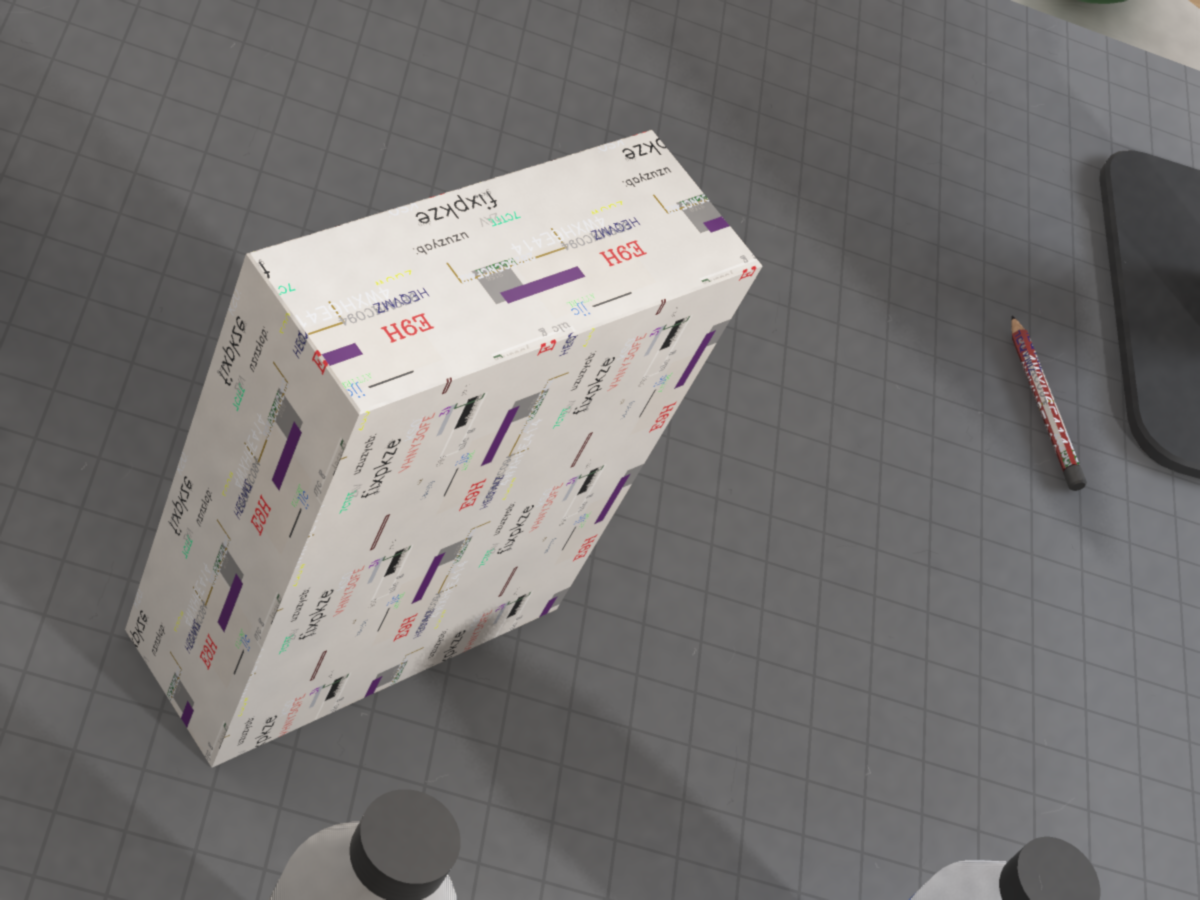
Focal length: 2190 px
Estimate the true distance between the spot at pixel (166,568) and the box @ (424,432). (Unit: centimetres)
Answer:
14.9 cm.
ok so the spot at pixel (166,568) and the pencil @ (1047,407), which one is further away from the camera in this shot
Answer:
The pencil @ (1047,407).
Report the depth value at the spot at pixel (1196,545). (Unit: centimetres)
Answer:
104.3 cm.
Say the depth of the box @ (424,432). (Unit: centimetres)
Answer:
67.4 cm.
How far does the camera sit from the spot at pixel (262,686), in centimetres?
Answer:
76.4 cm.
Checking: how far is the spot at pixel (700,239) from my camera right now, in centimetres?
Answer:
72.6 cm.
